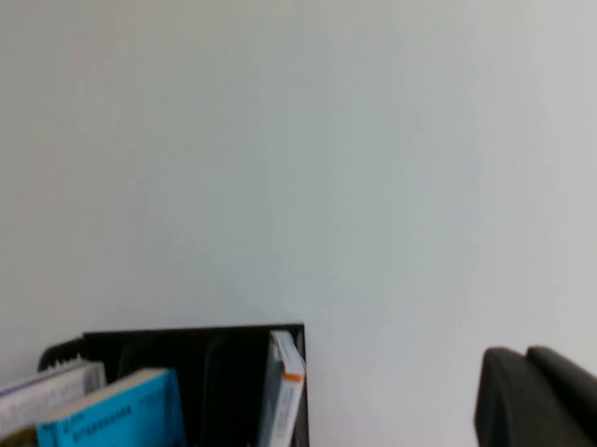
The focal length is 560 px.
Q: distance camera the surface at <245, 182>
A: 60.9 centimetres
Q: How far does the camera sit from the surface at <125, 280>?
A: 61.5 centimetres
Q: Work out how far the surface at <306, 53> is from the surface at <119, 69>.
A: 20.3 centimetres
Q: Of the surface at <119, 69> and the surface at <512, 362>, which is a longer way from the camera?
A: The surface at <119, 69>
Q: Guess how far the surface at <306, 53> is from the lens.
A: 60.3 centimetres
